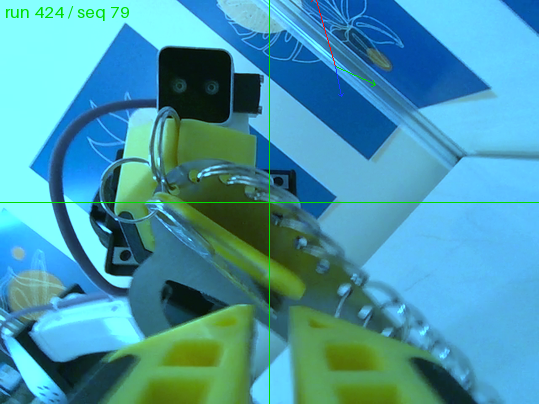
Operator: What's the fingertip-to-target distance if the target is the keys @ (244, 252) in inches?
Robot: ~0.8 inches
